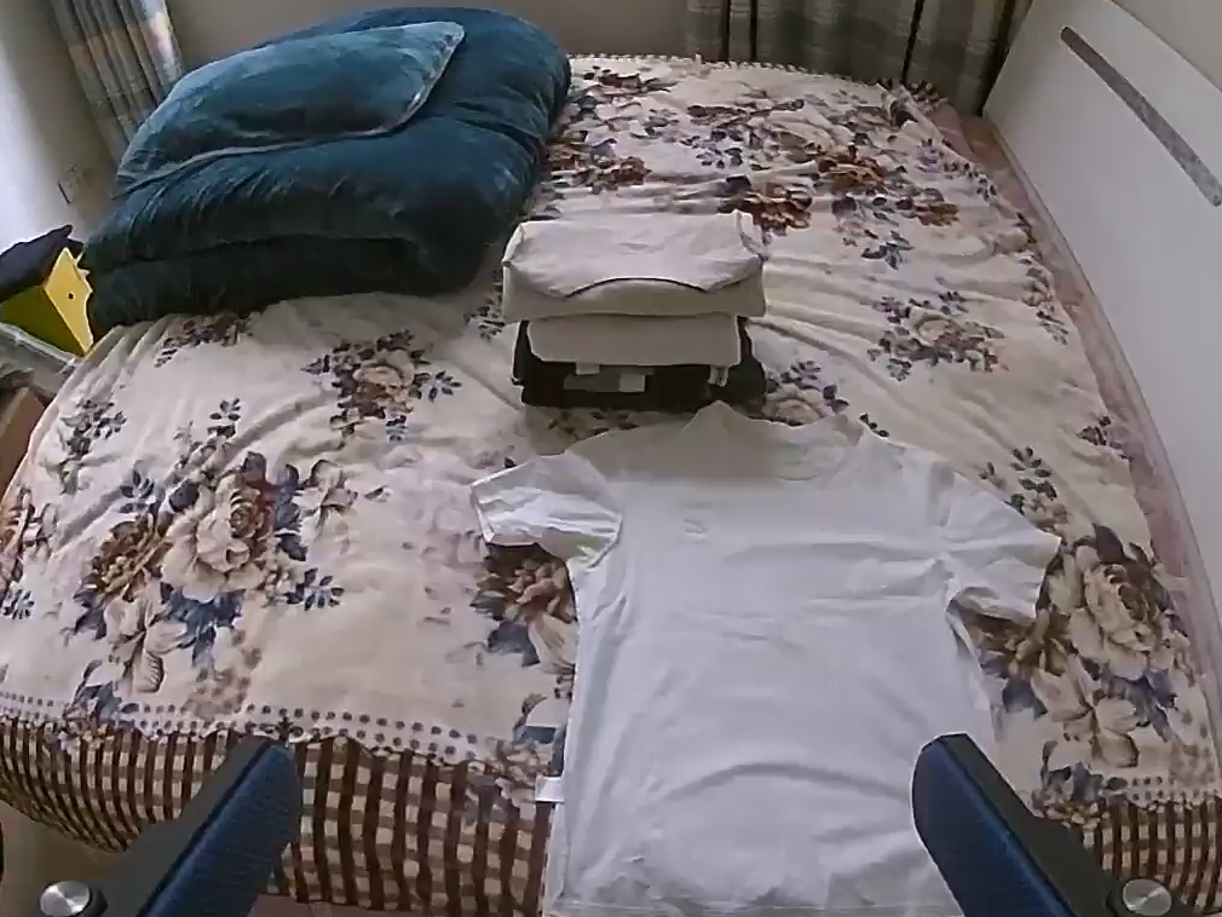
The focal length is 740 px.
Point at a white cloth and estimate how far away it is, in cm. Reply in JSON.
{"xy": [588, 341], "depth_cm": 84.8}
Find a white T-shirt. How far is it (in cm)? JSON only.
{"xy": [764, 581], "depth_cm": 82.8}
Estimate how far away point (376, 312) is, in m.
1.089
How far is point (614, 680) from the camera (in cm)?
76.1
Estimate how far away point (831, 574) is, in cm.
83.6
